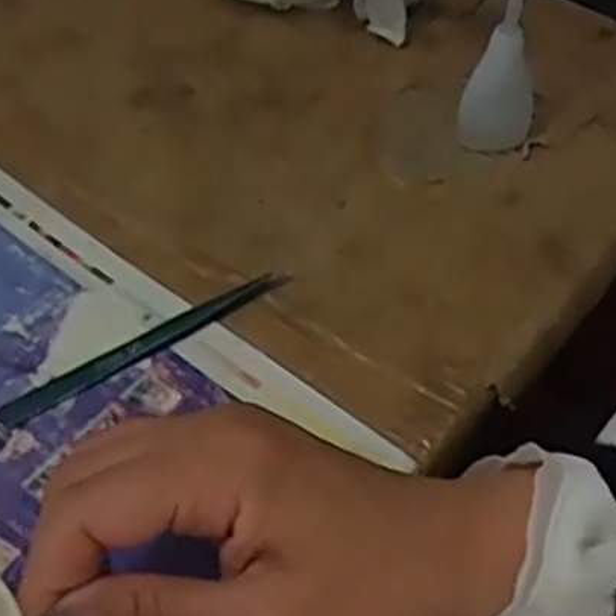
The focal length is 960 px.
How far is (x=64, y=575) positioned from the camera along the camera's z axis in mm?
238

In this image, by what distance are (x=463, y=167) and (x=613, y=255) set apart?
0.083 m

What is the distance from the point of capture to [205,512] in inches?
9.51

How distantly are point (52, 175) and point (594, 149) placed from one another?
0.859ft

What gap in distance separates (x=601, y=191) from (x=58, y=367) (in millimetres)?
255

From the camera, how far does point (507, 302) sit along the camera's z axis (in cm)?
40.5

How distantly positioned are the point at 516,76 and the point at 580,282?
0.101m

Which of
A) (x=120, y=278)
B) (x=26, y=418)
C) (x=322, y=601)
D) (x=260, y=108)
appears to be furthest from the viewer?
(x=260, y=108)

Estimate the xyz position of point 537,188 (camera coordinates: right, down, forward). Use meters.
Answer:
(0.109, -0.057, 0.449)

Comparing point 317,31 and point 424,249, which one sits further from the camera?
point 317,31

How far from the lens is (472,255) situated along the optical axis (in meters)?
0.421

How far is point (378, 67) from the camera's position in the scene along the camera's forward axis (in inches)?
20.02

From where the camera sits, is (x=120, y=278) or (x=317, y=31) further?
(x=317, y=31)

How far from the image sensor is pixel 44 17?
52.7 cm

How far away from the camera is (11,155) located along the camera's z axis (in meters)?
0.458

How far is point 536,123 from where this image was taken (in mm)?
475

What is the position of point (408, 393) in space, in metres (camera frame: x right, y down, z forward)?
(0.040, 0.034, 0.378)

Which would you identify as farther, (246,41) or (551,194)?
(246,41)

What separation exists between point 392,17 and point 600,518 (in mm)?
327

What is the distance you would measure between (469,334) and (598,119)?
0.156 m

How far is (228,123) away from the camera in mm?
477

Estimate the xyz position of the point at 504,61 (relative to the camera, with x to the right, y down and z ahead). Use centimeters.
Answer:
(9.0, -11.2, 42.8)

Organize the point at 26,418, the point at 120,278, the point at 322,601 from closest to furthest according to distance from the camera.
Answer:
the point at 322,601, the point at 26,418, the point at 120,278
